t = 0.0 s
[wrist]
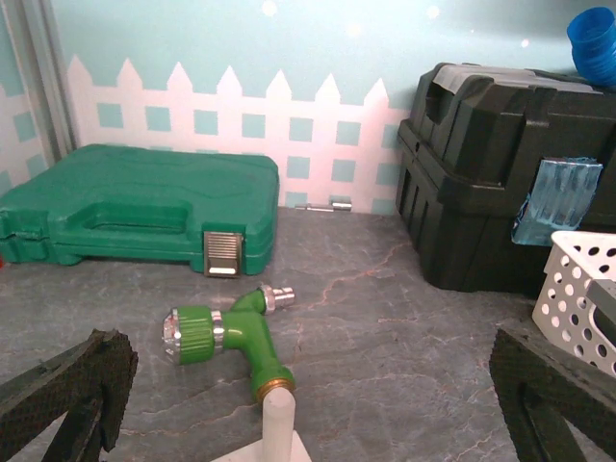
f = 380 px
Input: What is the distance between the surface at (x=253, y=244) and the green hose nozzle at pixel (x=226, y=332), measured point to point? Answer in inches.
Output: Taking depth into account, the surface at (x=253, y=244) and the green hose nozzle at pixel (x=226, y=332) are 3.8 in apart.
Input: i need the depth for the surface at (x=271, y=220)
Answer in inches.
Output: Looking through the camera, the surface at (x=271, y=220) is about 14.4 in away.
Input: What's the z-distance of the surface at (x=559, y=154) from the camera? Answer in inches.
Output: The camera is separated from the surface at (x=559, y=154) by 11.5 in.
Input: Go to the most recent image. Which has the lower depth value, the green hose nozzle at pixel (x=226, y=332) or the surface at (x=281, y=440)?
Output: Of the green hose nozzle at pixel (x=226, y=332) and the surface at (x=281, y=440), the shallower in depth is the surface at (x=281, y=440).
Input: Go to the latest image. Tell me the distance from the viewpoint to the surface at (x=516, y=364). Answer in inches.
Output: Measured from the camera, the surface at (x=516, y=364) is 3.2 in away.
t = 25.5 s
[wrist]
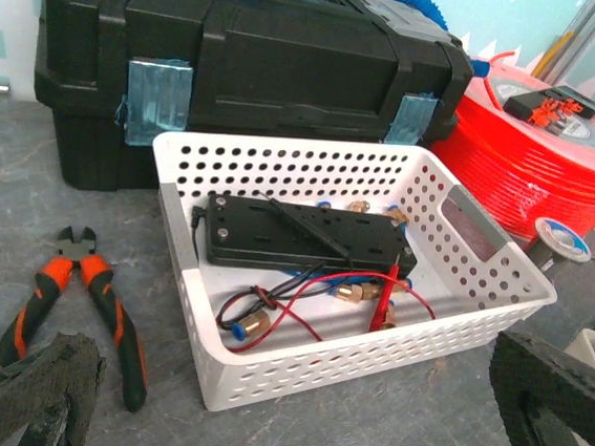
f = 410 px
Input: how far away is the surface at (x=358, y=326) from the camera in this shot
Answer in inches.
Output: The camera is separated from the surface at (x=358, y=326) by 14.0 in.
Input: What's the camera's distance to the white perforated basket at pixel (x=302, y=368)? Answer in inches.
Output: The white perforated basket at pixel (x=302, y=368) sits 10.2 in from the camera.
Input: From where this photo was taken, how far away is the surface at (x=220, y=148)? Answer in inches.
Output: Along the camera's viewing axis, the surface at (x=220, y=148) is 14.8 in out.
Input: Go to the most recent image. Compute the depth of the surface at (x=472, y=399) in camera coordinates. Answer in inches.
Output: The surface at (x=472, y=399) is at a depth of 13.2 in.
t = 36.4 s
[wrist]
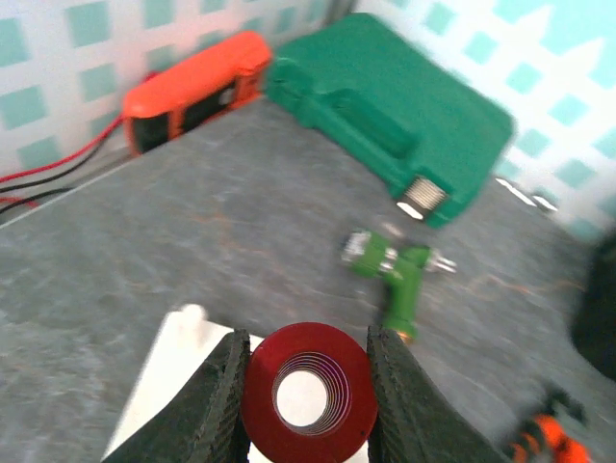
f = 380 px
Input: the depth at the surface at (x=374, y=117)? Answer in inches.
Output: The surface at (x=374, y=117) has a depth from the camera of 15.2 in.
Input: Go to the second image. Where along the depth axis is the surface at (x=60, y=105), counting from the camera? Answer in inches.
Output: The photo places the surface at (x=60, y=105) at a depth of 11.9 in.
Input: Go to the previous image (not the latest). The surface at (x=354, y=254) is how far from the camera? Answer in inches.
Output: The camera sees the surface at (x=354, y=254) at a depth of 15.0 in.
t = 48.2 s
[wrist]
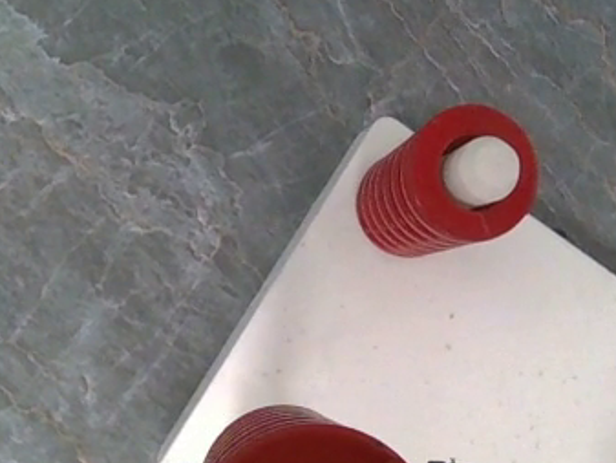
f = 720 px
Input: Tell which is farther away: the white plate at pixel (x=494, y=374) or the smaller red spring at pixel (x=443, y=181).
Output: Ranking the white plate at pixel (x=494, y=374) and the smaller red spring at pixel (x=443, y=181) by depth, the farther comes out as the white plate.
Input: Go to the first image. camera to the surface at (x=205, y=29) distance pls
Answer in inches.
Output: The camera sees the surface at (x=205, y=29) at a depth of 16.8 in.
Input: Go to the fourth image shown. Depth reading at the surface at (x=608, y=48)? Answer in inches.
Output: The photo places the surface at (x=608, y=48) at a depth of 9.5 in.
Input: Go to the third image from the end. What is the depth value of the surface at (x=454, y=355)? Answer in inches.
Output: The surface at (x=454, y=355) has a depth from the camera of 14.4 in.
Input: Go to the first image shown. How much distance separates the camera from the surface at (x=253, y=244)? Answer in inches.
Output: Measured from the camera, the surface at (x=253, y=244) is 13.4 in away.
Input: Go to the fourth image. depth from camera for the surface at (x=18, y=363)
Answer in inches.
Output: The surface at (x=18, y=363) lies at roughly 7.8 in from the camera.
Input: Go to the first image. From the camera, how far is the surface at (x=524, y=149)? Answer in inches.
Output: From the lens, the surface at (x=524, y=149) is about 11.3 in away.
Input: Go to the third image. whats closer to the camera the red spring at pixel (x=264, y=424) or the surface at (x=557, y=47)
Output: Weighing the red spring at pixel (x=264, y=424) against the surface at (x=557, y=47) for camera distance, the nearer is the red spring at pixel (x=264, y=424).
